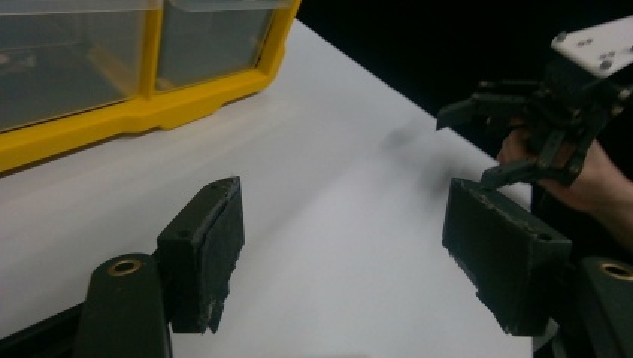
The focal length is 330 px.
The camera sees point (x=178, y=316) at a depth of 72 mm.
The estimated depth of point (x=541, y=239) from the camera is 69 mm.
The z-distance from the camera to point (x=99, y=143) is 213 mm.
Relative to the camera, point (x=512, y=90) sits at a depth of 320 mm.
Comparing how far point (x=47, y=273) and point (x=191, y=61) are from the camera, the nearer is point (x=47, y=273).
